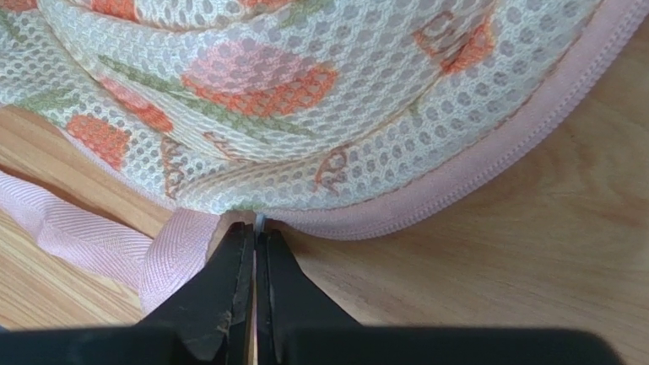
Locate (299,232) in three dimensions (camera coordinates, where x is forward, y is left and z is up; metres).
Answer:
(0.147, 0.007, -0.013)

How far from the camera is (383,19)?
0.315 ft

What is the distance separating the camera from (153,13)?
4.41 inches

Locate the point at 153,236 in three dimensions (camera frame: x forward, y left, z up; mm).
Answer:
(176, 57, -18)

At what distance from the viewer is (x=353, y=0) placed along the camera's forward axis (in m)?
0.09

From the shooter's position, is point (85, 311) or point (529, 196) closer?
point (529, 196)

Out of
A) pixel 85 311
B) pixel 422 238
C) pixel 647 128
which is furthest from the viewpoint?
pixel 85 311

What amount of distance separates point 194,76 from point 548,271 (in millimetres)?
85

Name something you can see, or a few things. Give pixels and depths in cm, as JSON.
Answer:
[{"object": "laundry bag", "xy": [283, 30], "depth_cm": 9.9}]

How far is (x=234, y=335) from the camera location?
7.8 centimetres

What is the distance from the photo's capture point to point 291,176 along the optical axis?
0.402 feet

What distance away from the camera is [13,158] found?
19.7cm

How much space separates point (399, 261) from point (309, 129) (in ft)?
0.14

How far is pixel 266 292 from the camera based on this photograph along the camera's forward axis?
9.8 centimetres

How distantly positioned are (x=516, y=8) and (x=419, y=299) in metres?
0.07

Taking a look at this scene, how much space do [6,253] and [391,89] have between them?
0.661 ft

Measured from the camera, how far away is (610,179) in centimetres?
10.9

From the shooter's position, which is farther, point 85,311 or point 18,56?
point 85,311
